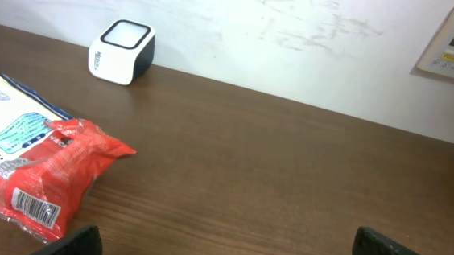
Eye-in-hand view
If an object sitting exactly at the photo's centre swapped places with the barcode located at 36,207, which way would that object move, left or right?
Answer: left
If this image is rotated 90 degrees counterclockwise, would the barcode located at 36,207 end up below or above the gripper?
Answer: below
